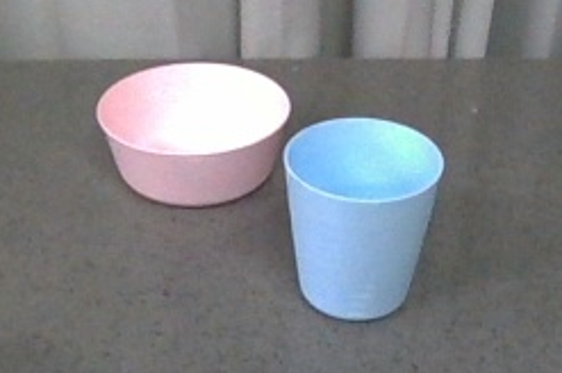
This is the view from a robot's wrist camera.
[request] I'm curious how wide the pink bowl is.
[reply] 114 mm
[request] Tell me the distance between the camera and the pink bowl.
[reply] 623 mm
